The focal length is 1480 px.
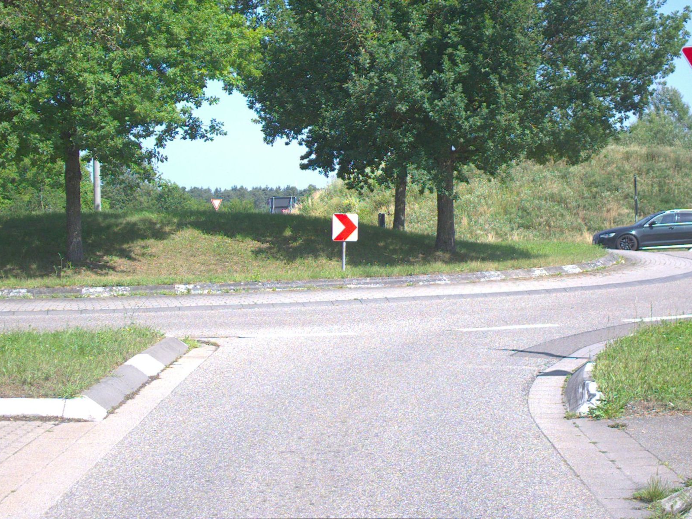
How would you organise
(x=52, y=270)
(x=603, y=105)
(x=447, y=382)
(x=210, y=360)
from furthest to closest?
(x=603, y=105) → (x=52, y=270) → (x=210, y=360) → (x=447, y=382)

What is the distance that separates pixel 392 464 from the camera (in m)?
9.50

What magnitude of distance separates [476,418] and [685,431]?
1.66 meters

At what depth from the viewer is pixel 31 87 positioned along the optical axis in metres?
25.0

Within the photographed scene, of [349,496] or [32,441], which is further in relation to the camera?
[32,441]

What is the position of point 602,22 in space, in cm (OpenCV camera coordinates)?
(484, -444, 2797)

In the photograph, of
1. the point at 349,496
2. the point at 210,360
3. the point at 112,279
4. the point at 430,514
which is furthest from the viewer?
the point at 112,279

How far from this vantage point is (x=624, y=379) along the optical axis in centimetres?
1259

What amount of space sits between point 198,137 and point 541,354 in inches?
551

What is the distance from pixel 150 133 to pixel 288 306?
5.90 meters

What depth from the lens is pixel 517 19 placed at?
29337 millimetres

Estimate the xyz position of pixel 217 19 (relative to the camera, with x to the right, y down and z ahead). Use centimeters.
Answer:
(-240, -448, 2780)

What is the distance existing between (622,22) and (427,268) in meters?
6.07

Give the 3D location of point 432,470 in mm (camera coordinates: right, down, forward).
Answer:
(542, 1314, 9289)

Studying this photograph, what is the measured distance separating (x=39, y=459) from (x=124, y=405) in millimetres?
2526

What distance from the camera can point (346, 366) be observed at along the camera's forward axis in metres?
15.4

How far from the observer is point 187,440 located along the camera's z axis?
34.3 ft

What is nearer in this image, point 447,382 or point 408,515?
point 408,515

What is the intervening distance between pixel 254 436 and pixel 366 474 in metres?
1.84

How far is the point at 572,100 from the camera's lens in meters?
28.4

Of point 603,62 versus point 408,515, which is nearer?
point 408,515

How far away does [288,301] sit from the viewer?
23.5 metres

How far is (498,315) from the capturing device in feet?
70.5
